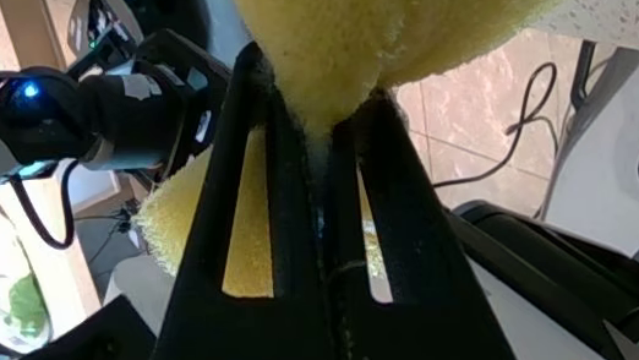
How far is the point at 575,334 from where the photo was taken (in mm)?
517

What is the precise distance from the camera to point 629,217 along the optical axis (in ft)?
4.263

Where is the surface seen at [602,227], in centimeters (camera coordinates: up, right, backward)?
(-7.0, 45.2, -135.2)

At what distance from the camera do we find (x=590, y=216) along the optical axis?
1363 millimetres

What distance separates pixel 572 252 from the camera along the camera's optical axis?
0.728 m

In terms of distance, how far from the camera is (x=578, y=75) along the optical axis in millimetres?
1286

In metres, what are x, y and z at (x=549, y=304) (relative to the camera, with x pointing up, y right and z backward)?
(-0.077, 0.143, -0.534)

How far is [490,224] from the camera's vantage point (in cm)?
66.7

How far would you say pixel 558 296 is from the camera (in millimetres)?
550

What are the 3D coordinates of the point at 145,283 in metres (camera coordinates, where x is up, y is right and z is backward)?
(-0.050, -0.087, -0.389)

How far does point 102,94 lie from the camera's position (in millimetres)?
680

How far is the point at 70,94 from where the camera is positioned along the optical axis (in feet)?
2.134
